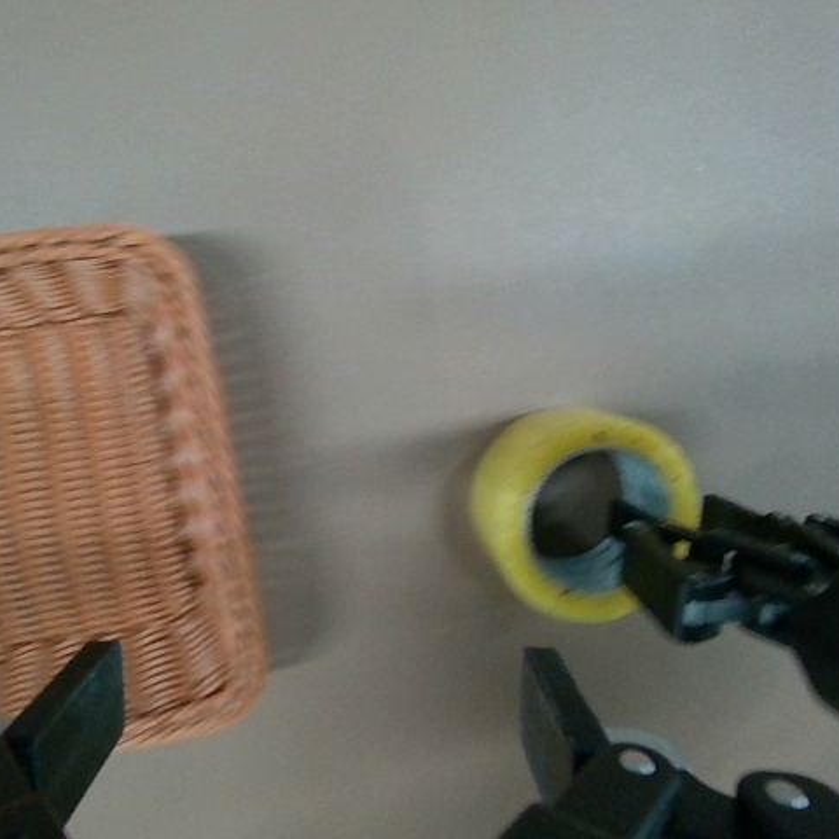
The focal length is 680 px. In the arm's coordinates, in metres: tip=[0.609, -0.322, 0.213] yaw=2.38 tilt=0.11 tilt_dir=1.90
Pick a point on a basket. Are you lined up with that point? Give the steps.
Basket: pixel (20, 490)
Spot straight below the gripper: (309, 486)
Offset right in the image: about -0.156 m
Offset up in the image: about 0.004 m
Image right, in the arm's axes = (cos(yaw), sin(yaw)) = (cos(2.38), sin(2.38)) = (-0.724, 0.690)
Image up, in the arm's axes = (-sin(yaw), cos(yaw)) = (-0.690, -0.724)
Move = offset right * image right + offset up * image up = -0.156 * (-0.724, 0.690) + 0.004 * (-0.690, -0.724) = (0.110, -0.111) m
Target = tip + move = (0.609, -0.322) + (0.110, -0.111) = (0.719, -0.433) m
Length of the move = sqrt(0.110^2 + (-0.111)^2) = 0.156 m
Lined up (within 0.02 m)? 0.156 >= 0.02, so no
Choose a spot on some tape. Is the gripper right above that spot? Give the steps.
Tape: pixel (579, 586)
Spot straight below the gripper: (309, 486)
Offset right in the image: about 0.140 m
Offset up in the image: about -0.051 m
Image right, in the arm's axes = (cos(yaw), sin(yaw)) = (cos(2.38), sin(2.38)) = (-0.724, 0.690)
Image up, in the arm's axes = (-sin(yaw), cos(yaw)) = (-0.690, -0.724)
Move = offset right * image right + offset up * image up = 0.140 * (-0.724, 0.690) + (-0.051) * (-0.690, -0.724) = (-0.066, 0.134) m
Target = tip + move = (0.609, -0.322) + (-0.066, 0.134) = (0.543, -0.188) m
Length of the move = sqrt((-0.066)^2 + 0.134^2) = 0.149 m
Lined up (within 0.02 m)? 0.149 >= 0.02, so no
